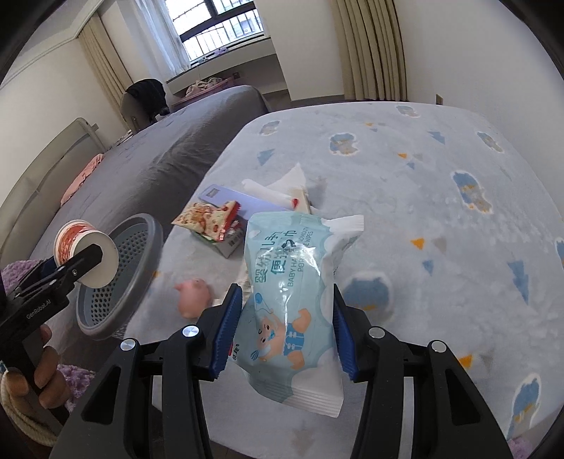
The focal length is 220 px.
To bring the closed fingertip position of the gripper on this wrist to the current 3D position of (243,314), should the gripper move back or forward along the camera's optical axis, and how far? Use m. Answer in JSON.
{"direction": "back", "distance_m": 0.023}

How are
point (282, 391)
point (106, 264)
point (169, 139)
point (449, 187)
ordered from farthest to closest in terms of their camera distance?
point (169, 139) → point (449, 187) → point (106, 264) → point (282, 391)

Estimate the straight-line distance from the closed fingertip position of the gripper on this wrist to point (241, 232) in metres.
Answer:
0.147

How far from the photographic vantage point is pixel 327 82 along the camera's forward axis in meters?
1.502

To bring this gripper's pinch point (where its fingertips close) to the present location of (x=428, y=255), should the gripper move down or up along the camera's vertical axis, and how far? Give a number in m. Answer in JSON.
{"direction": "up", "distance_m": 0.022}

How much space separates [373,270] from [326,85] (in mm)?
1954

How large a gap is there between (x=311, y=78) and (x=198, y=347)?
2.075 m

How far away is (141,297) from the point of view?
25.6 centimetres

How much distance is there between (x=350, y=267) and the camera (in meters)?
0.209

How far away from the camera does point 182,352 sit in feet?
0.203

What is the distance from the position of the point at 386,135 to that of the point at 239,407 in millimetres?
456

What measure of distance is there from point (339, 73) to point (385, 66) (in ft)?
1.379

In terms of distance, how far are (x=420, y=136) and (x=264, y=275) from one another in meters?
0.402

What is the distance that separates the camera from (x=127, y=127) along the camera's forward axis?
6.781ft

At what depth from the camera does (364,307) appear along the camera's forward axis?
18.1cm

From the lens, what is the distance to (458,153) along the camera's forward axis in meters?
0.264

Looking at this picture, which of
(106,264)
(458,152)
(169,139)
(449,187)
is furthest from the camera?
(169,139)

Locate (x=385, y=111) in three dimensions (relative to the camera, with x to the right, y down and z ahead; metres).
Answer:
(0.242, -0.309, 0.407)

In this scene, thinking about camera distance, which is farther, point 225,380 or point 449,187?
point 449,187

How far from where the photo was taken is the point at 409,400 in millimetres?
115

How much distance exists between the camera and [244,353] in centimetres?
9.2

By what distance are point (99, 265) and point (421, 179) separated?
0.396m

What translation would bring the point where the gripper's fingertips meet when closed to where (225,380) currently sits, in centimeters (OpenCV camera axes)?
(-5.6, 9.5, 4.0)

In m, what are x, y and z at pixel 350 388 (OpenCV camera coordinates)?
(0.055, 0.120, 0.140)

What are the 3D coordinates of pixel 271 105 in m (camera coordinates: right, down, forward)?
(-0.134, -1.462, 2.019)

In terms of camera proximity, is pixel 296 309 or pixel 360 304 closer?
pixel 296 309

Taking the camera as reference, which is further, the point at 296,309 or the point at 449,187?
the point at 449,187
